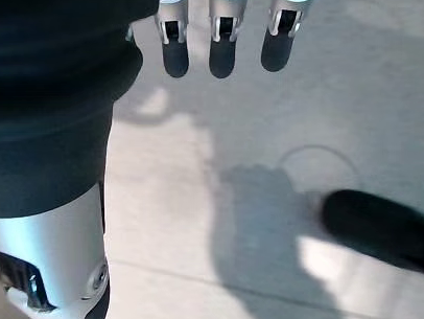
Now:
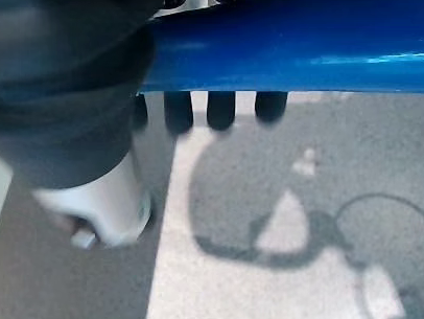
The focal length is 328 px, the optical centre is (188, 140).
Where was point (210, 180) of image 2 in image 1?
hidden
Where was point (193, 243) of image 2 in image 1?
hidden
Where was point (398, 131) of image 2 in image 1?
[246, 87]
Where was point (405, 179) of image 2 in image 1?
[245, 124]
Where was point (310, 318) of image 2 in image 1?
[170, 220]
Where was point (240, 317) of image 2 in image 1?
[122, 222]
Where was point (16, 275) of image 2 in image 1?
out of view
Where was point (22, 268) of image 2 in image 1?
out of view
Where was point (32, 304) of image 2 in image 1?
out of view
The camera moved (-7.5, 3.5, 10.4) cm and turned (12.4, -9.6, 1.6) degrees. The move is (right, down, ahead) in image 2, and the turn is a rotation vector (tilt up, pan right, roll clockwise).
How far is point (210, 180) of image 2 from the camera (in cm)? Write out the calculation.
In image 1: hidden, so can't triangulate
Depth by eye ~ 45.9 cm
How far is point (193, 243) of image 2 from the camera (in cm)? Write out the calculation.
In image 1: hidden, so can't triangulate
Depth by eye ~ 43.8 cm
